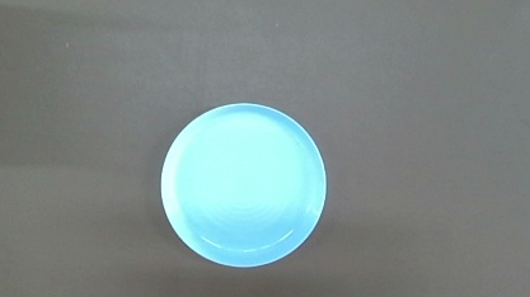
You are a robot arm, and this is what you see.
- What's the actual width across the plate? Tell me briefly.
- 0.185 metres or so.
